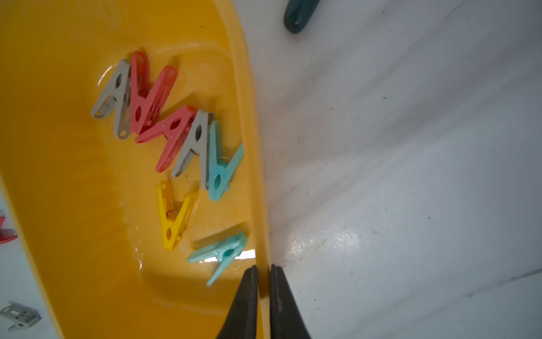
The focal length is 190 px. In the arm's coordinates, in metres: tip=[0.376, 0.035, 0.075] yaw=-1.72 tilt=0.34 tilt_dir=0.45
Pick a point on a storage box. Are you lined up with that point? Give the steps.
Storage box: pixel (74, 175)
Going straight down, the gripper lands at: (280, 222)
Error right in the image ≈ -0.167 m
Error up in the image ≈ 0.034 m
Image right, in the arm's axes = (cos(yaw), sin(yaw)) = (cos(-1.72), sin(-1.72)) = (-0.149, -0.989)
Image up, in the arm's axes = (-sin(yaw), cos(yaw)) = (0.989, -0.149)
Move = error right × image right + error up × image up = -0.167 × (-0.149, -0.989) + 0.034 × (0.989, -0.149) = (0.059, 0.160) m
New position = tip + move = (0.376, 0.035) + (0.059, 0.160) = (0.435, 0.195) m
Distance to move = √(0.059² + 0.160²) = 0.171 m
Lined up (within 0.02 m)? 0.171 ≥ 0.02, so no
